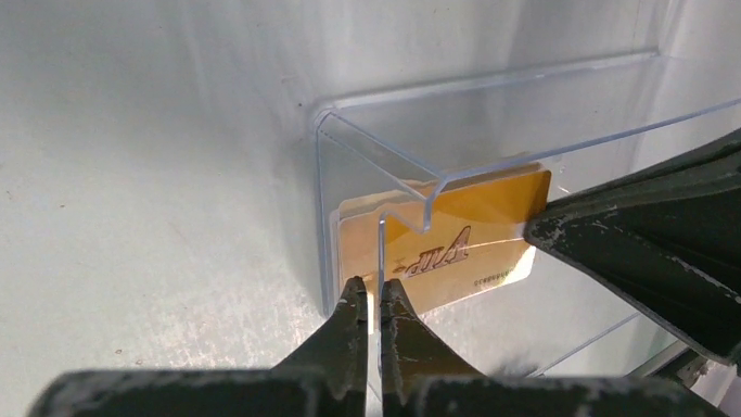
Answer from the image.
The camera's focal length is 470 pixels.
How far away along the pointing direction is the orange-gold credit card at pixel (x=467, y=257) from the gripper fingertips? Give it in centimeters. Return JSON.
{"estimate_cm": 2.6}

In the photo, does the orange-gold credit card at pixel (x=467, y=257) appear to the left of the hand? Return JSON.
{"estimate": false}

